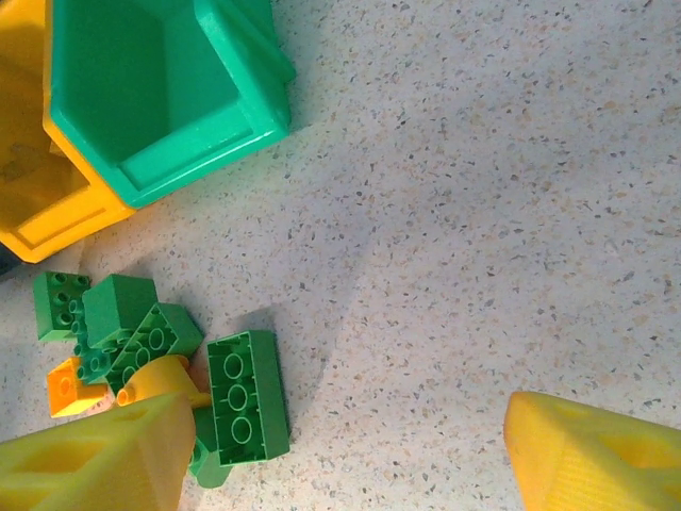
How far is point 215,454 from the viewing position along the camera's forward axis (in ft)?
0.696

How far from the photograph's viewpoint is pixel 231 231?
10.36 inches

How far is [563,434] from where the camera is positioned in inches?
2.78

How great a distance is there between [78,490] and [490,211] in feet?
0.581

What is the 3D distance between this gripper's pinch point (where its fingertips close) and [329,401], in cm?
12.5

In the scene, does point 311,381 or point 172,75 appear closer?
point 311,381

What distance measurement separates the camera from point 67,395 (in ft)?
0.919

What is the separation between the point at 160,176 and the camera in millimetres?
247

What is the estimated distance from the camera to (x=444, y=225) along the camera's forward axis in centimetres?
19.9

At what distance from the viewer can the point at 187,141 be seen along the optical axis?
0.233 meters

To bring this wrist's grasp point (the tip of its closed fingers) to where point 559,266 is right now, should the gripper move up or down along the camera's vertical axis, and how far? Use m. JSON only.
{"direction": "up", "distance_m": 0.032}

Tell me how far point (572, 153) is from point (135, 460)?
0.620 feet

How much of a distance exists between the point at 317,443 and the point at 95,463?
16.4 centimetres

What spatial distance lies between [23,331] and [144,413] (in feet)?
1.222

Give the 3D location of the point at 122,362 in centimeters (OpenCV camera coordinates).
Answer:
(-14.0, 6.5, 26.4)

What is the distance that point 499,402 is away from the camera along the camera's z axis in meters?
0.175

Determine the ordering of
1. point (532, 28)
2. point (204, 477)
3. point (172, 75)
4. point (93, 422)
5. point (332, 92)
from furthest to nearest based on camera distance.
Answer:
point (172, 75)
point (332, 92)
point (204, 477)
point (532, 28)
point (93, 422)

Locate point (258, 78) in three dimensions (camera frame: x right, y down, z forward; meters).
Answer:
(-0.042, -0.090, 0.207)

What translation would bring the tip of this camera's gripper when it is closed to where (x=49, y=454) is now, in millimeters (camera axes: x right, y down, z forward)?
(-50, -2, -24)

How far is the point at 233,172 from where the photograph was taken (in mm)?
271

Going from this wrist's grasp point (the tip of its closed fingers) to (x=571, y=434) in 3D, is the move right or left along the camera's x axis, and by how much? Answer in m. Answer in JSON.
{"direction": "right", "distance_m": 0.037}

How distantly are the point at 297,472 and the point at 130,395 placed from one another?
9.8 centimetres

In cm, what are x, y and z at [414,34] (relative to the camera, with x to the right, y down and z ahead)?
(3.9, -12.2, 22.4)

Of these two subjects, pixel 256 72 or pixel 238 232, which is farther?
pixel 238 232

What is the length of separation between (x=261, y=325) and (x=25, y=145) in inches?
10.17

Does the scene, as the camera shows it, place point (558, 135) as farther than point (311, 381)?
No

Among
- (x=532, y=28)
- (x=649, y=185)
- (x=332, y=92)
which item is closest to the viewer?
(x=649, y=185)
